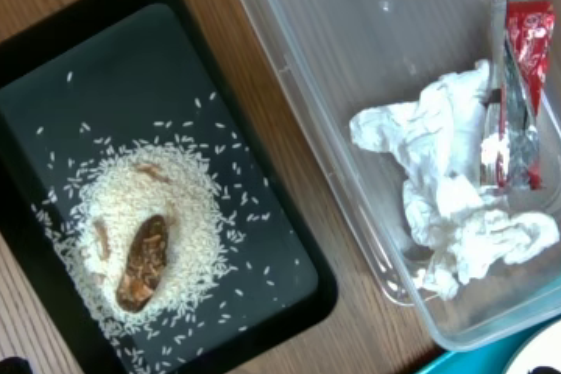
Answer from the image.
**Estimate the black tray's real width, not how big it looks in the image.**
19.2 centimeters

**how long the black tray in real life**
28.2 centimeters

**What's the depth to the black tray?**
36.8 centimeters

